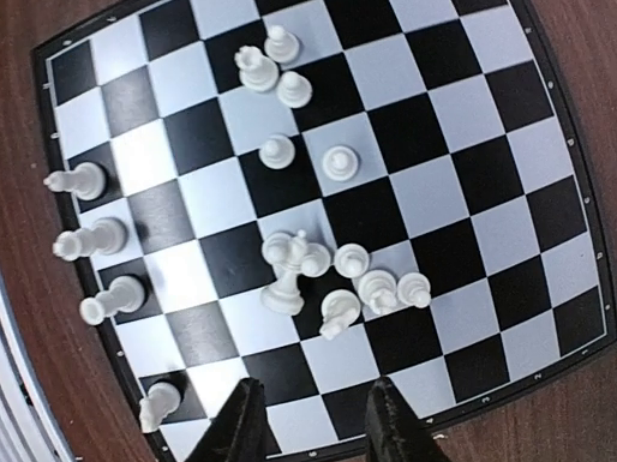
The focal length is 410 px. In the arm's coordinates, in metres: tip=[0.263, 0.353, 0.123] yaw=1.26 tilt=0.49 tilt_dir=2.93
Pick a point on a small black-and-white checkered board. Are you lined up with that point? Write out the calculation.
Small black-and-white checkered board: pixel (424, 59)
Going straight down, the gripper lands at: (324, 310)
Gap right in the picture: about 0.051 m
Gap up in the picture: about 0.117 m
Picture right, in the arm's axes = (cos(yaw), sin(yaw)) = (cos(1.26), sin(1.26)) = (0.306, 0.952)
Picture up, in the arm's axes = (-sin(yaw), cos(yaw)) = (-0.952, 0.306)
Move = gap right * picture right + gap up * picture up = 0.051 * (0.306, 0.952) + 0.117 * (-0.952, 0.306) = (-0.096, 0.084) m
Target = tip + move = (0.263, 0.353) + (-0.096, 0.084) = (0.167, 0.437) m
Distance to move = sqrt((-0.096)^2 + 0.084^2) = 0.128 m
Lined up (within 0.02 m)? 0.128 >= 0.02, so no
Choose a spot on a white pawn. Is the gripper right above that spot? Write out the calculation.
White pawn: pixel (125, 294)
Going straight down, the gripper lands at: (324, 310)
Gap right in the picture: about -0.097 m
Gap up in the picture: about 0.005 m
Picture right, in the arm's axes = (cos(yaw), sin(yaw)) = (cos(1.26), sin(1.26)) = (0.306, 0.952)
Picture up, in the arm's axes = (-sin(yaw), cos(yaw)) = (-0.952, 0.306)
Move = gap right * picture right + gap up * picture up = -0.097 * (0.306, 0.952) + 0.005 * (-0.952, 0.306) = (-0.034, -0.091) m
Target = tip + move = (0.263, 0.353) + (-0.034, -0.091) = (0.229, 0.262) m
Distance to move = sqrt((-0.034)^2 + (-0.091)^2) = 0.097 m
Lined up (within 0.02 m)? 0.097 >= 0.02, so no
